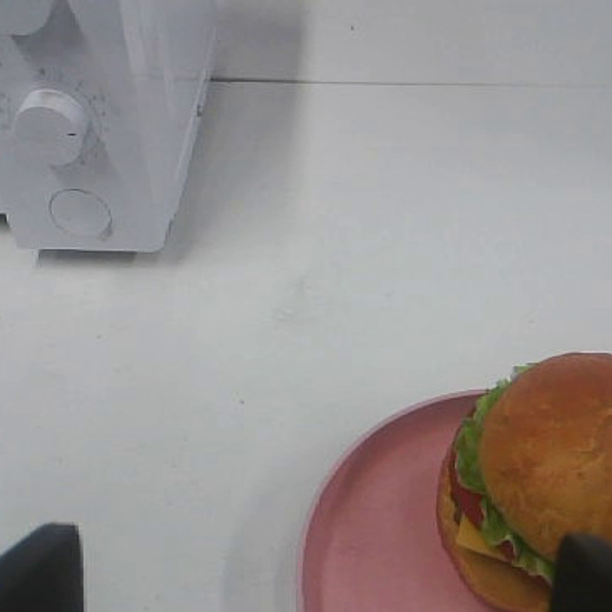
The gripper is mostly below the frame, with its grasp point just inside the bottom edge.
Is the fingertip distance to the burger shorter than 0.1 meters? Answer: no
